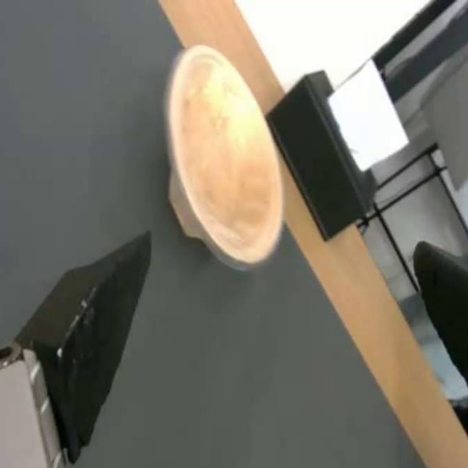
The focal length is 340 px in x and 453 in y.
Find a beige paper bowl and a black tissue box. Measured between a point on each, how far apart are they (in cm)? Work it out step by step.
Beige paper bowl: pixel (228, 157), depth ≈ 40.2 cm
Black tissue box: pixel (319, 157), depth ≈ 56.4 cm
Gap in the image plane ≈ 14.1 cm
Depth gap = 56.4 - 40.2 = 16.2 cm
Distance = √(gap in the image plane² + depth gap²) = √(14.1² + 16.2²) = 21.5 cm
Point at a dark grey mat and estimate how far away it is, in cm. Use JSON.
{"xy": [24, 141], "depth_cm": 26.2}
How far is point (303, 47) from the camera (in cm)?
67.7
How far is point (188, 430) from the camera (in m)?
0.29
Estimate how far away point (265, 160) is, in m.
0.41
